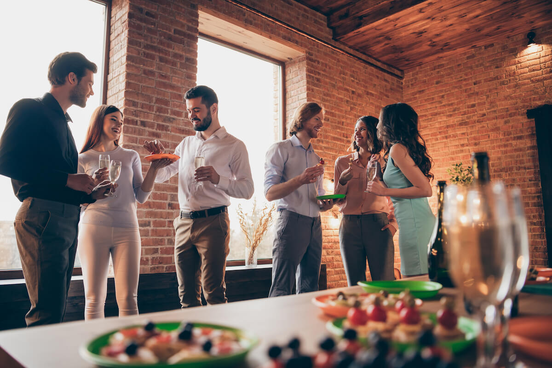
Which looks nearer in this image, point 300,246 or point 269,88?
point 300,246

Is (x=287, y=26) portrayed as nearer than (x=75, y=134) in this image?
No

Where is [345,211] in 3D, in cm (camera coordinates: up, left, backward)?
(-18, -46, -258)

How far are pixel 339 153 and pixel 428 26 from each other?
6.46 feet

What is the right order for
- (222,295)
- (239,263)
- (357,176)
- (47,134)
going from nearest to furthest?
(47,134) → (222,295) → (357,176) → (239,263)

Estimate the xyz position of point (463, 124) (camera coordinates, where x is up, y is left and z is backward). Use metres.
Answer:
(0.85, -2.70, -5.68)

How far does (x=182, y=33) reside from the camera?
3707mm

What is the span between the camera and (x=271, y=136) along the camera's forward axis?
4.91 metres

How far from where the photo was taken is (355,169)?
274cm

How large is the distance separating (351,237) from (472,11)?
3.73 meters

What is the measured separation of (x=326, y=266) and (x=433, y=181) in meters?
2.53

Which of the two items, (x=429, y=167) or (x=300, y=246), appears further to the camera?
(x=300, y=246)

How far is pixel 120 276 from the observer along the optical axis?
219 centimetres

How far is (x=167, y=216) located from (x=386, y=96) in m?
4.09

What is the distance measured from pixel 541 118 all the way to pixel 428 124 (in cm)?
151

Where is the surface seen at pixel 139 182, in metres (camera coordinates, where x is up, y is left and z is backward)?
(0.01, 0.85, -2.45)

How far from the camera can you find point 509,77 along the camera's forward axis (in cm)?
526

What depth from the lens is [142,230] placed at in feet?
10.7

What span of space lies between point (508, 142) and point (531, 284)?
196 inches

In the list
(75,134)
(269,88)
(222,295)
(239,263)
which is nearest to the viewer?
(222,295)

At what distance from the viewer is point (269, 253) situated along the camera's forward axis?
4.54m

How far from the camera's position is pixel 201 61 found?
4.24m

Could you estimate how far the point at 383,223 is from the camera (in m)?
2.53
